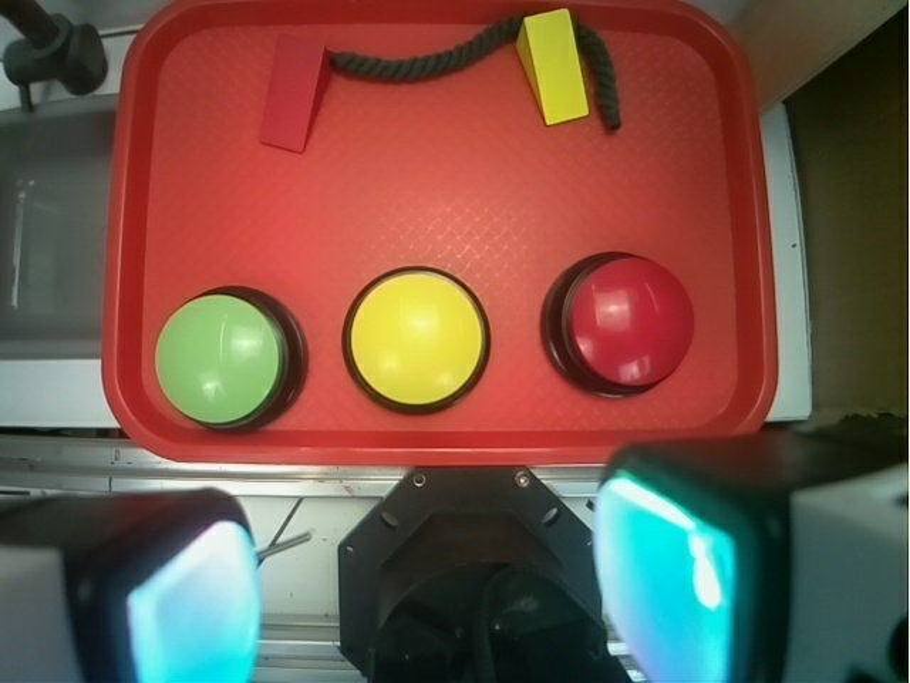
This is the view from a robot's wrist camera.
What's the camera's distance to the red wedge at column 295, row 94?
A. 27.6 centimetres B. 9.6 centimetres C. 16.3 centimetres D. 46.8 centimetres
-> A
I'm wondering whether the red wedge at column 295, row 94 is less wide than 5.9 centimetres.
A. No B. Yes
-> B
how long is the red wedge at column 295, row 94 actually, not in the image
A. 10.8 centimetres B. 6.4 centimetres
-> B
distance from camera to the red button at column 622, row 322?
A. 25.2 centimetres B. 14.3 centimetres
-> A
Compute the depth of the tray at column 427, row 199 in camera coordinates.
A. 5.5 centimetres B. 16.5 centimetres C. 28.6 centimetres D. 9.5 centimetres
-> C
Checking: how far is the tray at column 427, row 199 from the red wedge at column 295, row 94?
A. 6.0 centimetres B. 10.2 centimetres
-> B
